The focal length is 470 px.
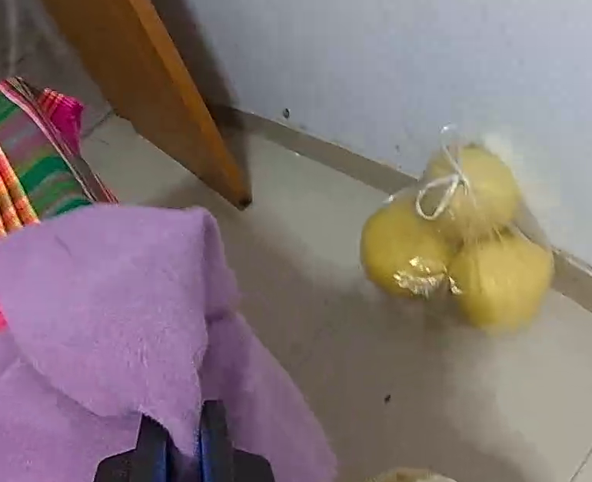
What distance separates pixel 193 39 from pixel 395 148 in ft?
2.372

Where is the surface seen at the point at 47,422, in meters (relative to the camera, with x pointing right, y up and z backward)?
(-0.074, -0.055, -0.121)

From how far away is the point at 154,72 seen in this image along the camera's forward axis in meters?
1.052

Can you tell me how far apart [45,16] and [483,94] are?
1669 mm

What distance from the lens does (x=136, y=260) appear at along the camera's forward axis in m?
0.133

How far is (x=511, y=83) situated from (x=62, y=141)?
0.643 m

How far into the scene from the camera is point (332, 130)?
3.824 feet

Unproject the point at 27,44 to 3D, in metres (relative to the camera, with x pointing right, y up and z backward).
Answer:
(-1.019, 0.830, -1.558)

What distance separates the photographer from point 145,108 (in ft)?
4.479

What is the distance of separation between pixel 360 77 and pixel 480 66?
306mm

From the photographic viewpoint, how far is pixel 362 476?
28.55 inches

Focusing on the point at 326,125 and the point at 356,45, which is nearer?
the point at 356,45

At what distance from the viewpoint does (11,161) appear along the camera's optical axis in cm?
29.5

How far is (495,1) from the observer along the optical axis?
22.79 inches

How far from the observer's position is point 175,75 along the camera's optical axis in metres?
0.972

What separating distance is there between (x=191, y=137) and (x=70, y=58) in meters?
0.985

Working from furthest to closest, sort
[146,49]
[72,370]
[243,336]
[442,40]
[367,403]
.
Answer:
[146,49], [367,403], [442,40], [243,336], [72,370]

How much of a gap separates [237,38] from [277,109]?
233 mm

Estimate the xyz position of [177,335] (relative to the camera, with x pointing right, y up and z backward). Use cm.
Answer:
(-2.9, -2.3, -11.2)

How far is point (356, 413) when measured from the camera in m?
0.805

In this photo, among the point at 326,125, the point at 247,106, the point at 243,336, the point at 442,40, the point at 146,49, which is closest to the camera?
the point at 243,336

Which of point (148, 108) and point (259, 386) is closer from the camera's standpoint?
point (259, 386)

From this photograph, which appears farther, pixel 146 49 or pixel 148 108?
pixel 148 108
